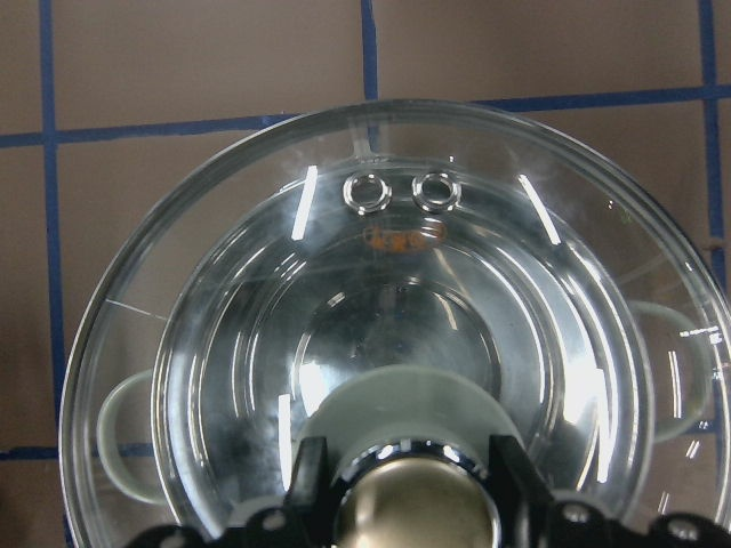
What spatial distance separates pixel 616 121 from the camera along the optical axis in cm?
37.5

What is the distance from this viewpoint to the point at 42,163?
0.396 metres

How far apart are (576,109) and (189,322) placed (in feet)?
0.998

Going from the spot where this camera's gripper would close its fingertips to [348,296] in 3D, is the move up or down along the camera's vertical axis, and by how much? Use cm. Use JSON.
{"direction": "up", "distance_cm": 4.7}

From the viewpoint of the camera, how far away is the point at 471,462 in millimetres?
132

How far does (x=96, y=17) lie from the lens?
0.394 m

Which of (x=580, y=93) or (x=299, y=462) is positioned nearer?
(x=299, y=462)

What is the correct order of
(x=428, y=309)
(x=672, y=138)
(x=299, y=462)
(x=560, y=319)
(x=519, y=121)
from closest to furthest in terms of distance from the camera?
1. (x=299, y=462)
2. (x=519, y=121)
3. (x=560, y=319)
4. (x=428, y=309)
5. (x=672, y=138)

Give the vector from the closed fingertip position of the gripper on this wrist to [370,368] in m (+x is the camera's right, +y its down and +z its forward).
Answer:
(-0.012, -0.011, 0.107)

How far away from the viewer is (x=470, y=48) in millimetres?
381

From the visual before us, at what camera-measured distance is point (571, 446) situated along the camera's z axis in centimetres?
24.4

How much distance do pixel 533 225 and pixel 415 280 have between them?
0.063m

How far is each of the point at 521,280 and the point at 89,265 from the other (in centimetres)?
31.8

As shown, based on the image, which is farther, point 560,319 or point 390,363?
point 390,363

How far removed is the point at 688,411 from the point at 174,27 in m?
0.406

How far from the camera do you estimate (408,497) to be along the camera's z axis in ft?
0.415

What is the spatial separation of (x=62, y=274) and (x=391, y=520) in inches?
14.29

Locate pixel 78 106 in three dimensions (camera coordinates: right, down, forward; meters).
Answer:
(-0.221, -0.123, 0.395)

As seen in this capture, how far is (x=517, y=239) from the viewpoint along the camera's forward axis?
235 mm

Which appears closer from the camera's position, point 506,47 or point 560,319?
point 560,319

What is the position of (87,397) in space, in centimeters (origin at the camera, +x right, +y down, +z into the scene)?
(-10.8, 4.8, 19.9)

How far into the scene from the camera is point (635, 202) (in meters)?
0.197

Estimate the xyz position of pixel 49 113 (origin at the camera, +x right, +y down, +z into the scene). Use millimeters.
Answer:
(-243, -118, 396)

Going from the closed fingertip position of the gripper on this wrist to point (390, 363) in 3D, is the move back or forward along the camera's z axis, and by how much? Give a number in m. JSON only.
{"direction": "forward", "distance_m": 0.108}

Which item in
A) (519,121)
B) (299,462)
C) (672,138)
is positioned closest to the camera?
(299,462)

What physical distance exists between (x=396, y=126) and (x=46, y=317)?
328 millimetres

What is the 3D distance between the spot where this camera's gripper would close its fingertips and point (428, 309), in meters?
0.113
